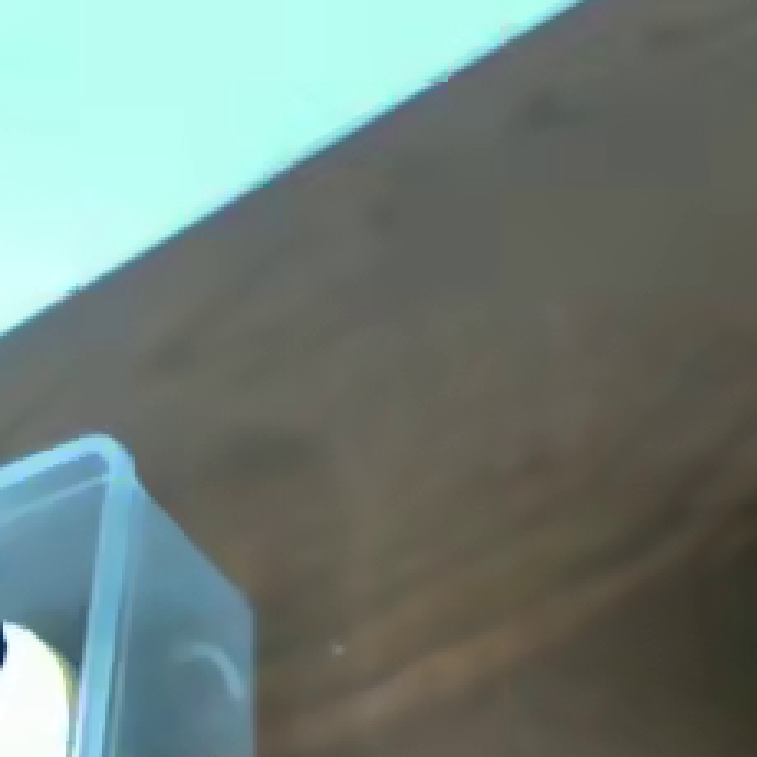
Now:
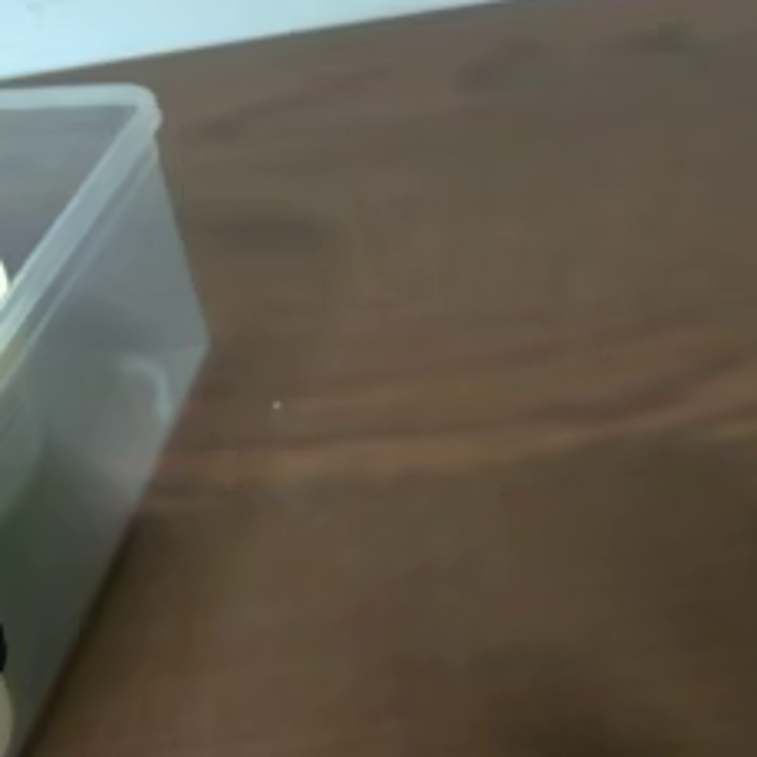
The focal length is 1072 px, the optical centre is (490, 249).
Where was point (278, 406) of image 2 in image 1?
[336, 647]
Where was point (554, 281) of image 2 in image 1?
[533, 423]
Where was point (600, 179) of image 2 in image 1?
[535, 293]
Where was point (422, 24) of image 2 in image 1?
[309, 168]
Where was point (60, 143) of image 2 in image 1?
[47, 514]
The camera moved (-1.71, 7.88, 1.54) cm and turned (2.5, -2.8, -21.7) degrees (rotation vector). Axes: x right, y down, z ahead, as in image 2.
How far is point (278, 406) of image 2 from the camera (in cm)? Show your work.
In image 1: (336, 647)
Lens distortion: small
Corrected for the turn = (336, 647) rotated by (-2.5, 2.8, 21.7) degrees = (240, 620)
Shift in y = 620 - 406 = 214 px
Pixels from centre = 620 - 249 = 371 px
Depth = (focal length × move down - pixels from centre × move ahead) / shift = (1072 × 7.88 - 371 × 1.54) / 214 = (8447.36 - 571.34) / 214 = 7876.02 / 214 = 36.8 cm
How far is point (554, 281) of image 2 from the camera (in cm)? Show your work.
In image 1: (533, 423)
Lens distortion: small
Corrected for the turn = (533, 423) rotated by (-2.5, 2.8, 21.7) degrees = (508, 484)
Shift in y = 484 - 281 = 203 px
Pixels from centre = 484 - 249 = 235 px
Depth = (focal length × move down - pixels from centre × move ahead) / shift = (1072 × 7.88 - 235 × 1.54) / 203 = (8447.36 - 361.9) / 203 = 8085.46 / 203 = 39.8 cm
